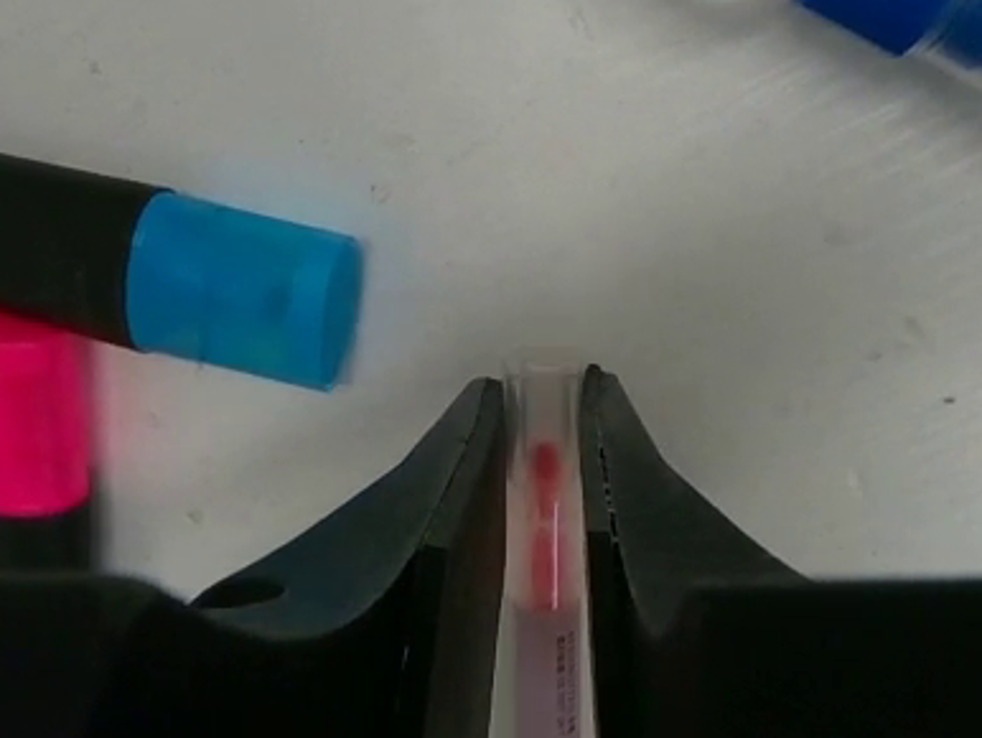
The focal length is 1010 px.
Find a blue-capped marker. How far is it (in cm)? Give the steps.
Pixel: (82, 258)
Edge pixels: (40, 318), (73, 171)
Size in pixels = sqrt((73 - 40)**2 + (318 - 171)**2) = 151 px
Physical size ~ 2.4 cm
Depth = focal length * physical size / size in pixels = 1010 * 2.4 / 151 = 16.1 cm
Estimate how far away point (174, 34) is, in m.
0.158
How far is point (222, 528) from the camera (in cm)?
18.1
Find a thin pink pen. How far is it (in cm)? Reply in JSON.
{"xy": [538, 632], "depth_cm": 16.4}
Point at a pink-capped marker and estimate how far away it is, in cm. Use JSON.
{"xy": [6, 428], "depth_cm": 16.5}
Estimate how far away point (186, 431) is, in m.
0.177
